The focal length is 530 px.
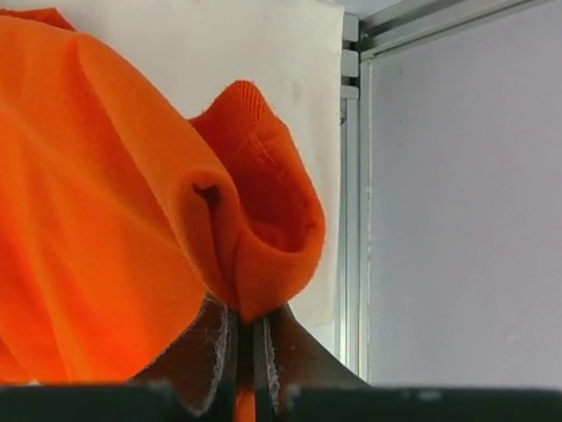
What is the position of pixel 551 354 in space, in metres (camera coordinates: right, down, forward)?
(0.173, 0.092, 0.343)

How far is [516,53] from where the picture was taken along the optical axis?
36.2 cm

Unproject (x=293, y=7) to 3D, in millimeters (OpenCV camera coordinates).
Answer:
(9, -145, 375)

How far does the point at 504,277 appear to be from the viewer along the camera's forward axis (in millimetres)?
371

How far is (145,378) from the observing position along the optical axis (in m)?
0.079

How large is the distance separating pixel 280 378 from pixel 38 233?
0.523ft

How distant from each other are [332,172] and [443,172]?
0.316 ft

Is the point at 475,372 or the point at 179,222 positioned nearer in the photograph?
the point at 179,222

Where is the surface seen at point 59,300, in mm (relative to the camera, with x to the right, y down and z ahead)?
(-89, 36, 206)

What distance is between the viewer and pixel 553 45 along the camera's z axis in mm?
340

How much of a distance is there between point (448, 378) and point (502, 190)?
15.1 centimetres

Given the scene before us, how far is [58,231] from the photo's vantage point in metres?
0.199

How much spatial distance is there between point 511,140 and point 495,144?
0.48 inches

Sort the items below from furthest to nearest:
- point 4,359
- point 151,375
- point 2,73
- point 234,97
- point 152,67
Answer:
point 152,67 → point 4,359 → point 2,73 → point 234,97 → point 151,375

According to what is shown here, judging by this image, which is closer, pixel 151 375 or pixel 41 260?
pixel 151 375

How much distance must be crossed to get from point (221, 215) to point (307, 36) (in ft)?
0.980

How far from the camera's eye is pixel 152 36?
0.323 meters

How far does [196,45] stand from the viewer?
340mm

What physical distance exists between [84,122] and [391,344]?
0.360m

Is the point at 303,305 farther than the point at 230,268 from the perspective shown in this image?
Yes

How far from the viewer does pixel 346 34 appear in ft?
1.483

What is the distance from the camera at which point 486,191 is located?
0.383 meters

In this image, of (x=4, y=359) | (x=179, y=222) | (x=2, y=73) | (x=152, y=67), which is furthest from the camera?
(x=152, y=67)
